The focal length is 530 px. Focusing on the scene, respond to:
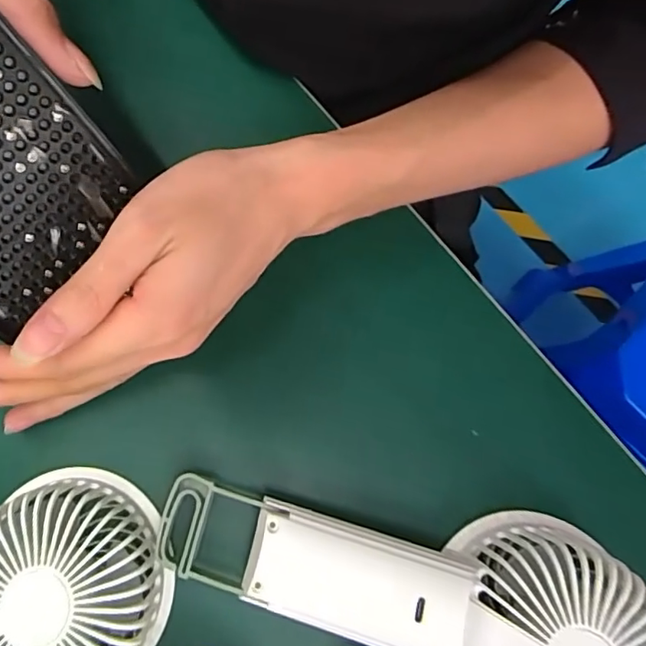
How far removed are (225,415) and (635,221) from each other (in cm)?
126.9

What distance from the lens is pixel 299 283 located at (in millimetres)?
286

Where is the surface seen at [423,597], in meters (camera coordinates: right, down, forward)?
(0.036, 0.104, 0.229)

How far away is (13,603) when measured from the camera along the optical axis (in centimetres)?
20.2

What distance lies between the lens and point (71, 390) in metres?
0.22

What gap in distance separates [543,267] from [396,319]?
0.90m

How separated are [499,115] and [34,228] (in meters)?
0.21

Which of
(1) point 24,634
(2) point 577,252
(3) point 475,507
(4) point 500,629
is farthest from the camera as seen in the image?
(2) point 577,252

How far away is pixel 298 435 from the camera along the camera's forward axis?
0.27m

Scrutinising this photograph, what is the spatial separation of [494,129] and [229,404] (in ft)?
0.60

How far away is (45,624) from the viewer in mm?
202

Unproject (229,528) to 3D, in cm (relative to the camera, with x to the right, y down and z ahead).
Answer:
(-4.7, 9.7, 26.6)

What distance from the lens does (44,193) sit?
199mm

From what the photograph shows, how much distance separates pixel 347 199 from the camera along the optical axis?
0.24m

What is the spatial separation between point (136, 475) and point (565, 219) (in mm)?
1430

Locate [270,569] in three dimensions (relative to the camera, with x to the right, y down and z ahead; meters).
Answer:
(-0.023, 0.097, 0.225)

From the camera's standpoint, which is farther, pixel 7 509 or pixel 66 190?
pixel 7 509

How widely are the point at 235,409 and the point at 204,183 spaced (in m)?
0.12

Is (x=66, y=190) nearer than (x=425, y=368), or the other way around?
(x=66, y=190)

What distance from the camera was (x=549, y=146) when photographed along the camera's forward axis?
0.27 metres

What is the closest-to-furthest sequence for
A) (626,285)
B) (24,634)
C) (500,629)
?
1. (24,634)
2. (500,629)
3. (626,285)

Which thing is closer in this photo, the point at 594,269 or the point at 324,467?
the point at 324,467

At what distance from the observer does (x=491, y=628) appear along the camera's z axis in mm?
227
